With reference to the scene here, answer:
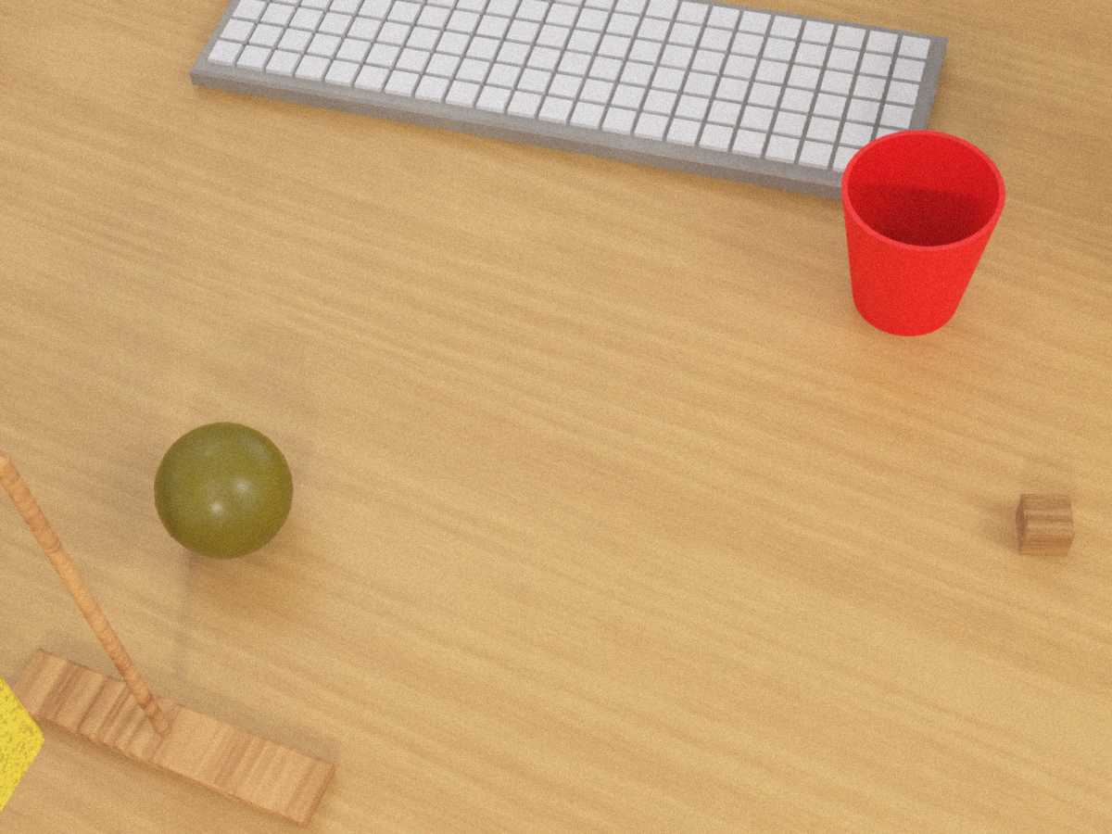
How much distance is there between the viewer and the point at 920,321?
0.885 meters

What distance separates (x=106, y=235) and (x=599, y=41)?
1.019 ft

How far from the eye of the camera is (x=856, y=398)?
87.9cm

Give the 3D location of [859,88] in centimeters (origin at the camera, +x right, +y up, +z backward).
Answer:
(17.4, 18.8, -98.0)

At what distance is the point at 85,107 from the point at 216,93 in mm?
80

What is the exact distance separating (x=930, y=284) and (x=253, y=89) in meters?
0.427

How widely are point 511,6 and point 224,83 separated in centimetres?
18.0

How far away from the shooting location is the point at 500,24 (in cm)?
102.9

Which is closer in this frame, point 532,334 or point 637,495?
point 637,495

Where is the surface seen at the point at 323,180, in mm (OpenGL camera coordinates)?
(-134, 137, -989)

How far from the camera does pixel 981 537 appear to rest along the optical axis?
828 millimetres

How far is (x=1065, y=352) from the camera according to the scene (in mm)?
887

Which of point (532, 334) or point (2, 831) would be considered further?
point (532, 334)

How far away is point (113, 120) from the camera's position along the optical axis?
40.46 inches

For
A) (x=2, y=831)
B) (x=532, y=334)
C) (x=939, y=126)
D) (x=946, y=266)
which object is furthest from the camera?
(x=939, y=126)

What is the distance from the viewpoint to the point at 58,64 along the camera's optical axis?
3.473 feet

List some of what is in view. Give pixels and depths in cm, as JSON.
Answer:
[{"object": "keyboard", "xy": [596, 77], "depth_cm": 99.9}, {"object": "block", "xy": [1044, 524], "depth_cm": 80.5}]

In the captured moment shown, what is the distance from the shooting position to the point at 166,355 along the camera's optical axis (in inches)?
36.38
